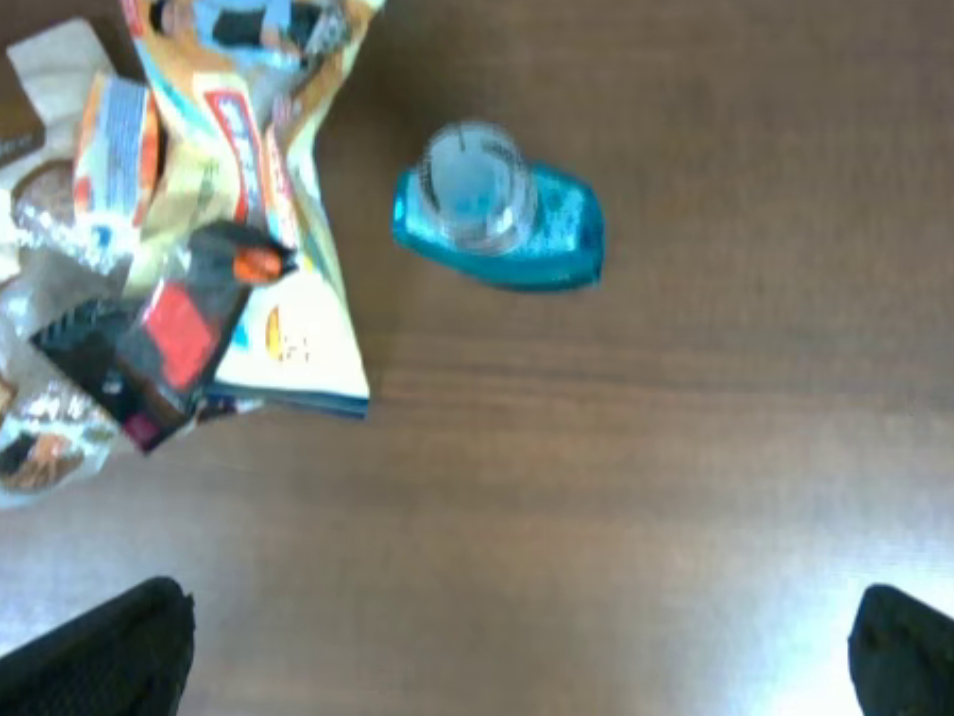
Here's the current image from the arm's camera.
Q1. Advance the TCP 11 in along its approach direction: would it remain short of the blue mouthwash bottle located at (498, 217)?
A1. no

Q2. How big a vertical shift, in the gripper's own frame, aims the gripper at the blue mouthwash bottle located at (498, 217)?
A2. 1.2 in up

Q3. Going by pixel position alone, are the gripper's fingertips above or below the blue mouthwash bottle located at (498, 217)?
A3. below

